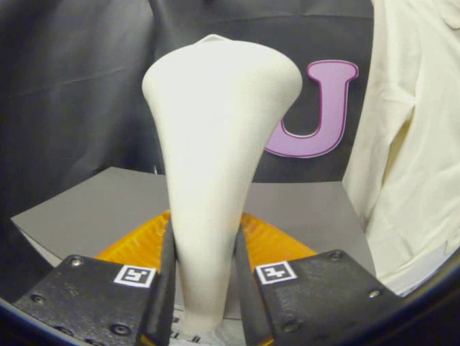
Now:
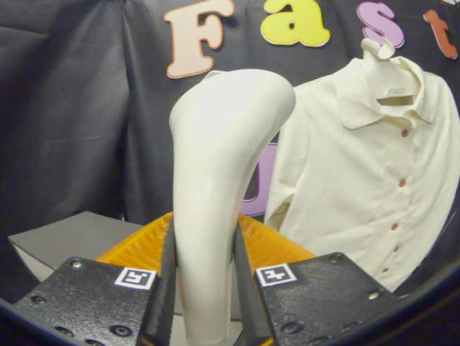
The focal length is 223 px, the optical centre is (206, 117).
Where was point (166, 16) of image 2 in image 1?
out of view
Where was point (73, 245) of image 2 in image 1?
[92, 215]
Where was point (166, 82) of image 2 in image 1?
[196, 1]
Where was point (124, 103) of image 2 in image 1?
[148, 27]
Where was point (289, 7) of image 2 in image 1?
out of view
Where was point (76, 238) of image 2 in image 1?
[98, 202]
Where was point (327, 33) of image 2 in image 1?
out of view
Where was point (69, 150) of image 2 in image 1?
[86, 91]
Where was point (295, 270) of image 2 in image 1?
on the gripper
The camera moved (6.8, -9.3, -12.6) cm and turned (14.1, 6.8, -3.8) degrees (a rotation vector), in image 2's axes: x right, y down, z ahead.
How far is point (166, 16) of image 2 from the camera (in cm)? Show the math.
In image 1: out of view, so can't triangulate
Depth by eye ~ 78.4 cm
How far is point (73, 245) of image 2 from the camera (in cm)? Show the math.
In image 1: (92, 215)
Lens distortion: too large to triangulate
Depth by eye ~ 33.2 cm
